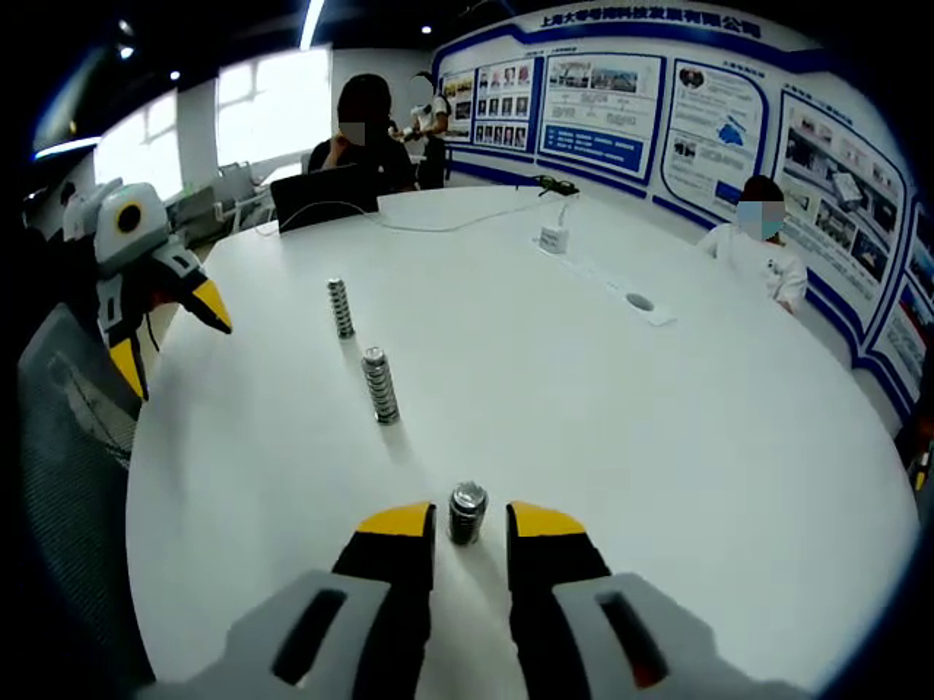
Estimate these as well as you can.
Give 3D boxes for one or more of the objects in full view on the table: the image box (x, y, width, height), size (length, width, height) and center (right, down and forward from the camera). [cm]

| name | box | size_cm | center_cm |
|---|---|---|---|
| silver metal spring | [448, 481, 41, 64] | [1.4, 1.4, 5.7] | [-0.1, 7.8, 12.5] |
| silver metal spring | [362, 347, 38, 77] | [1.7, 1.0, 5.7] | [-5.2, 2.5, 18.5] |

